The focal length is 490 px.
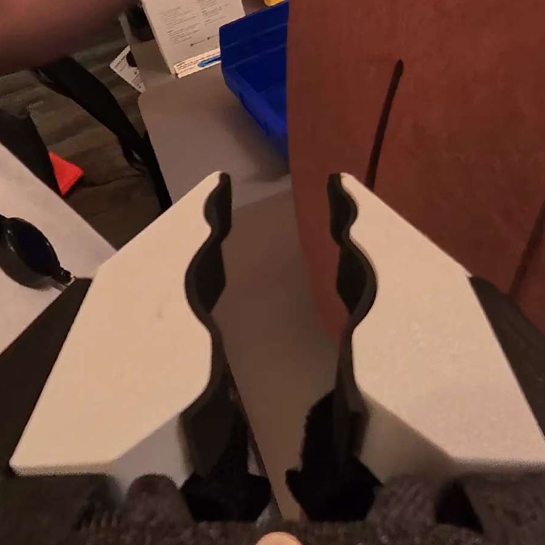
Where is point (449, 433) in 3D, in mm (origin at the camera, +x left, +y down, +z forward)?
(-24, 21, 68)

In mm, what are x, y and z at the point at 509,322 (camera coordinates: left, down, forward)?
(-41, 8, 83)

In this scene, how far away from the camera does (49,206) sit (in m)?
0.31

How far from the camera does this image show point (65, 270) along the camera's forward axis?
0.28m

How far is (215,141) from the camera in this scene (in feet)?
2.02

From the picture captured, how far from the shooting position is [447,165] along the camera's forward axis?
0.18m

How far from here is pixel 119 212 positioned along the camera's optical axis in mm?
2169

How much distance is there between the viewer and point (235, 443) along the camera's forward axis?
361 millimetres

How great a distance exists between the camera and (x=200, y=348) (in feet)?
0.27

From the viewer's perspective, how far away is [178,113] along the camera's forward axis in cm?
67.6

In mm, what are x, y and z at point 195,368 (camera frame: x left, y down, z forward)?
(12, 14, 78)

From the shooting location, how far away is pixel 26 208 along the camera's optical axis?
28.7cm
